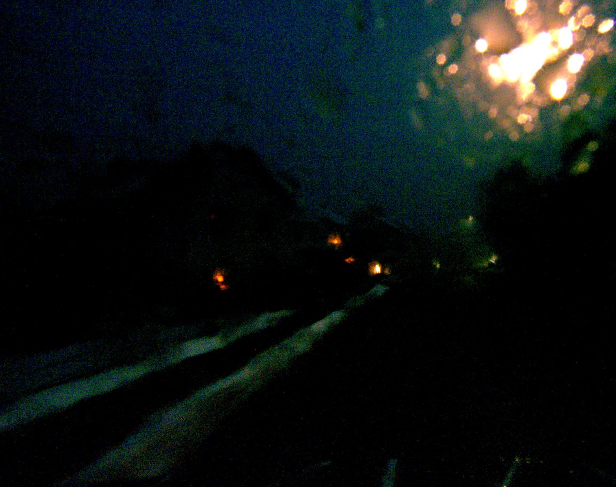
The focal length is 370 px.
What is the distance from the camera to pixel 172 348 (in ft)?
26.0

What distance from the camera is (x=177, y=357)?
286 inches

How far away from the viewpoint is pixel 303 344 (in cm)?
798

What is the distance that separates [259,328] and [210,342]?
194cm

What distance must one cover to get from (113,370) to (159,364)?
2.39 feet

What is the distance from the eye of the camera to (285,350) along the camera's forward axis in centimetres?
753

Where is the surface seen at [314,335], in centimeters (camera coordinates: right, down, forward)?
(18, 220, 891)

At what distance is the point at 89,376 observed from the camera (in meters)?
6.53

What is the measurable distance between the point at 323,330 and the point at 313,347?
69.5 inches

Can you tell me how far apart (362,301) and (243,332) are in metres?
7.21

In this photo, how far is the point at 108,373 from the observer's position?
650 cm

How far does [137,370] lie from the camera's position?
669cm

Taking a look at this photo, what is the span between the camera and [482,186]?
138ft

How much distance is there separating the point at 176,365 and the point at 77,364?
273cm

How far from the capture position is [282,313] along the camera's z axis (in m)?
13.0

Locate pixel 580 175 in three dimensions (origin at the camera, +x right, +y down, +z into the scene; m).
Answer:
(21.00, -5.42, 25.42)

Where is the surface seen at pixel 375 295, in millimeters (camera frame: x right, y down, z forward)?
(3460, 2677, 18572)
